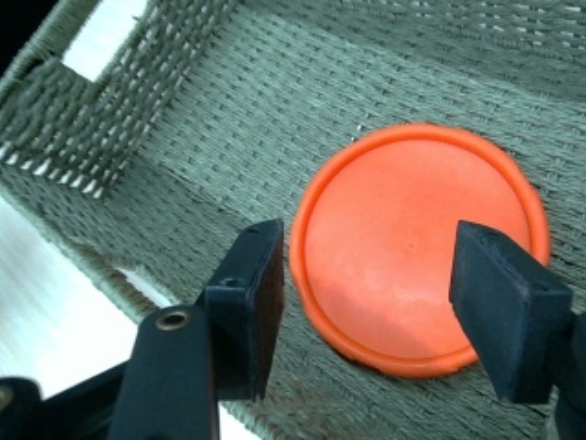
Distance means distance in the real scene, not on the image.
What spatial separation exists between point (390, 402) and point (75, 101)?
1.022ft

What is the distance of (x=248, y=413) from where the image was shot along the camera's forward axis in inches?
5.40

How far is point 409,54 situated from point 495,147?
0.108 m

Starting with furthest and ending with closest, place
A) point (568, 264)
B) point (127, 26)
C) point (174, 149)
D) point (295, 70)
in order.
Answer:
point (127, 26) → point (174, 149) → point (295, 70) → point (568, 264)

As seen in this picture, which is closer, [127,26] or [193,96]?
[193,96]

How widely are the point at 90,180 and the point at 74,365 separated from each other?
15.6 centimetres

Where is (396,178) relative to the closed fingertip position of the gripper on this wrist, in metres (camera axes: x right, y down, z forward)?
(0.046, -0.032, 0.135)

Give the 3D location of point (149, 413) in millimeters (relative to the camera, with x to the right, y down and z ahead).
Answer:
(-18, 24, 51)

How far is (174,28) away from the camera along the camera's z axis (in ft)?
1.143

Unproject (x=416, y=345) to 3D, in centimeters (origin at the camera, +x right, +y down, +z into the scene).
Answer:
(6.9, 7.0, 21.5)

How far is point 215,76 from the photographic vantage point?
367 mm

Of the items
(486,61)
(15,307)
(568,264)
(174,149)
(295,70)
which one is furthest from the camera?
(15,307)

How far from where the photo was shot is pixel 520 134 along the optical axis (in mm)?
237

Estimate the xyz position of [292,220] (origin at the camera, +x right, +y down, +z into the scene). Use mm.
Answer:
(0, 1, 292)

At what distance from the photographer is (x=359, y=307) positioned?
234mm

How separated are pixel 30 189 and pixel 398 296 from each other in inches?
9.59

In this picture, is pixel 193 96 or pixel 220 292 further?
pixel 193 96

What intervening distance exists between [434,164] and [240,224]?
5.90 inches

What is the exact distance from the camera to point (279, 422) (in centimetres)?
14.2

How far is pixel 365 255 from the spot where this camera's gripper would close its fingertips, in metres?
0.134

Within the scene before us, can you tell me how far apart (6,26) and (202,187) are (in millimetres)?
508

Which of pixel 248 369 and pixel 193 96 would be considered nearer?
pixel 248 369

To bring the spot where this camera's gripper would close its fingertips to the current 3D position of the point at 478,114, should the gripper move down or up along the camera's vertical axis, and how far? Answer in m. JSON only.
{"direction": "up", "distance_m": 0.076}

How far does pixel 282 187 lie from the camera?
30.4cm

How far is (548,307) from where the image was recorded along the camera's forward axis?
0.065m

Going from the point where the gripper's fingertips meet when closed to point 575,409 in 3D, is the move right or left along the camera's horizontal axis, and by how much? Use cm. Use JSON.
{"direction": "right", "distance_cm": 2.6}

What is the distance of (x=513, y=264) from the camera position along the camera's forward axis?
0.074m
